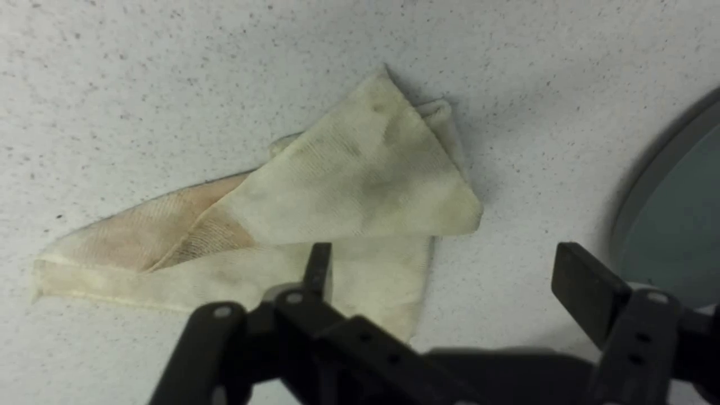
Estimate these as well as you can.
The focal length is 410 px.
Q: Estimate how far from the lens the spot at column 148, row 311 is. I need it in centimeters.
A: 29.4 cm
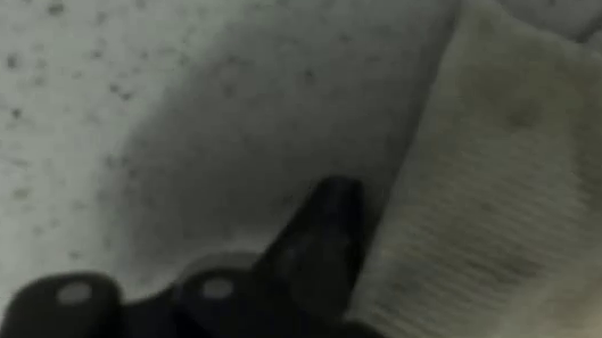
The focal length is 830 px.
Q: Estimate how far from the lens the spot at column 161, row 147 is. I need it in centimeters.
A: 13.6 cm
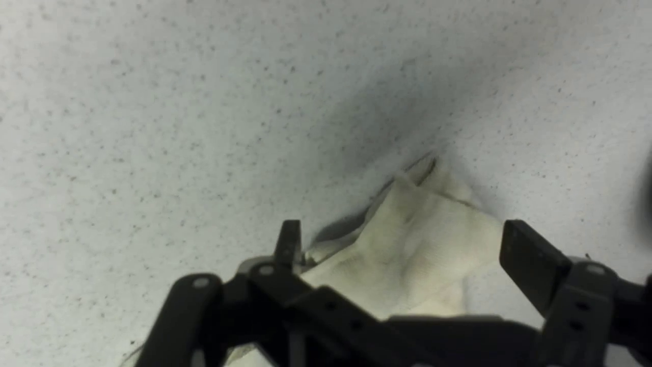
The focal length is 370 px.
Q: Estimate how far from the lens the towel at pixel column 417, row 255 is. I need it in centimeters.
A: 23.3 cm
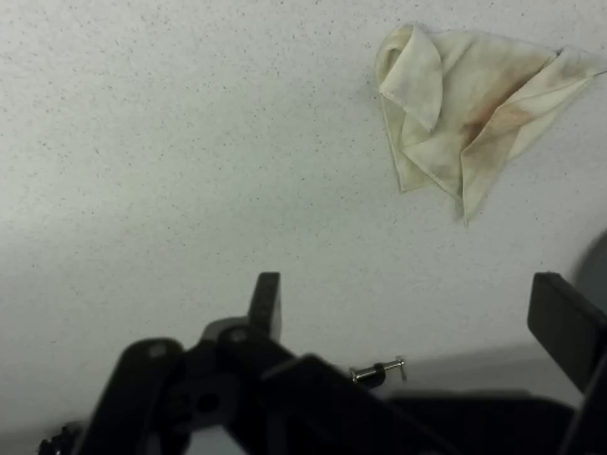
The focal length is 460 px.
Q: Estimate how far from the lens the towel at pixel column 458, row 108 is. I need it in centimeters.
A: 49.1 cm
